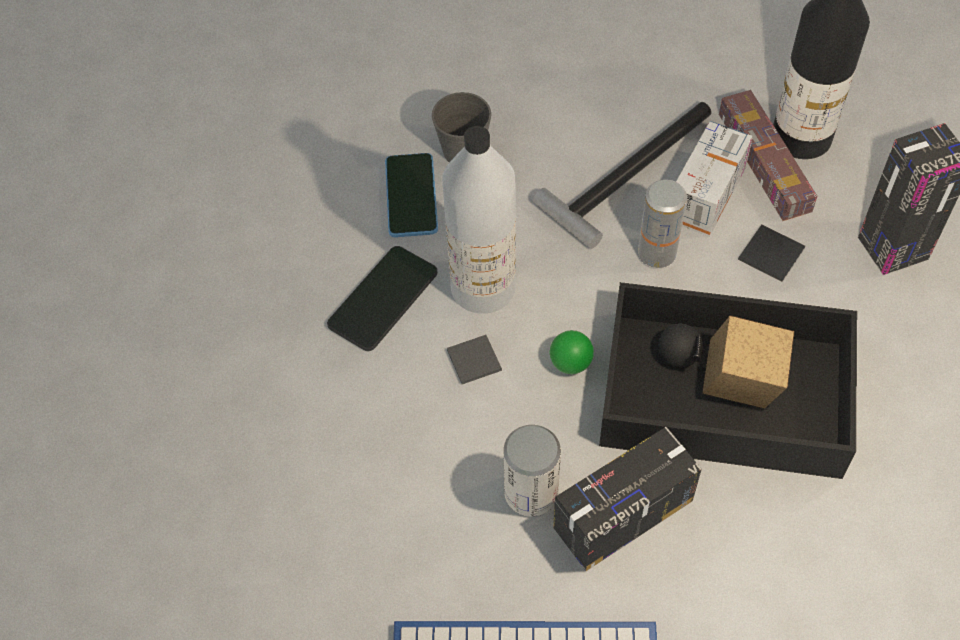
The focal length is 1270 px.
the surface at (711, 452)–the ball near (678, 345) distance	14cm.
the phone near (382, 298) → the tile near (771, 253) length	53cm.
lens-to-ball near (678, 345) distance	160cm.
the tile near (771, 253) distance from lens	174cm.
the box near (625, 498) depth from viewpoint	145cm.
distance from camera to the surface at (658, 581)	150cm.
